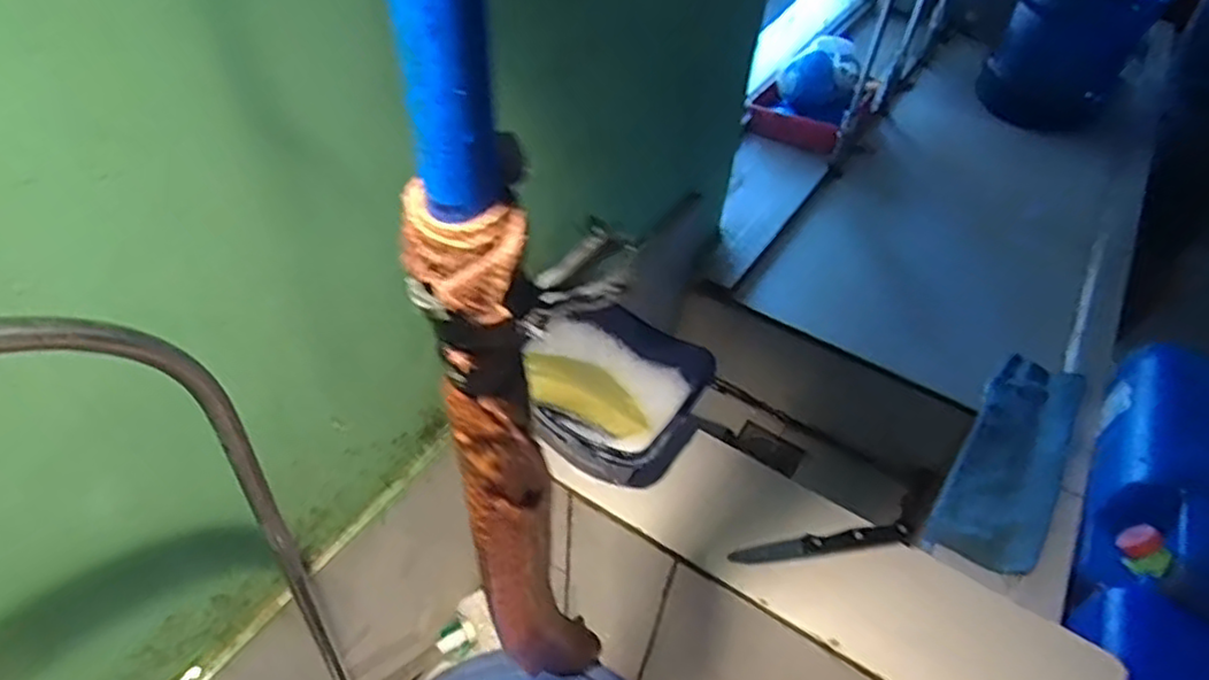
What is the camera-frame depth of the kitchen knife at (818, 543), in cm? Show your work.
Opposite edges: (728, 559), (910, 529)
True span across the view ≈ 16.7 cm
Apparent span = √((910 − 728)² + (559 − 529)²) = 184 px
Focal length ≈ 720 px
Depth = focal length × true span / apparent span = 720 × 16.7 / 184 = 65.3 cm
